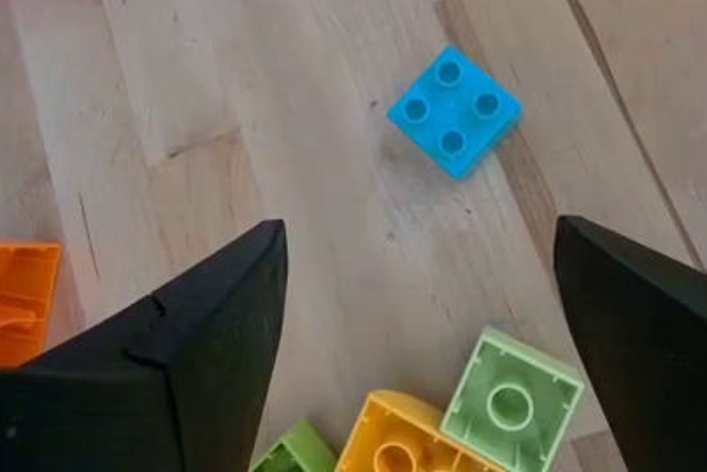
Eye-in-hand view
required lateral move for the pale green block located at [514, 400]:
right
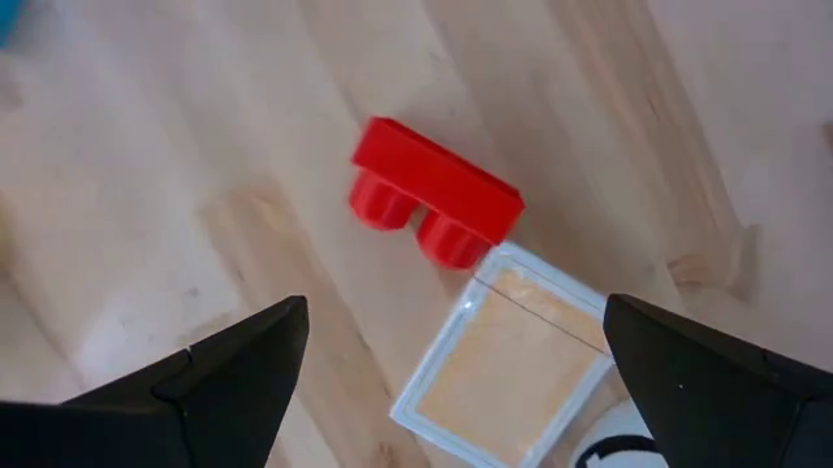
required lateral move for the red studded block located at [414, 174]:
left
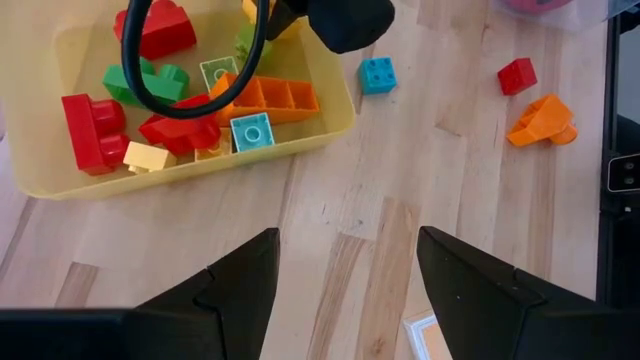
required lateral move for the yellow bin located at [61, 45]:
left
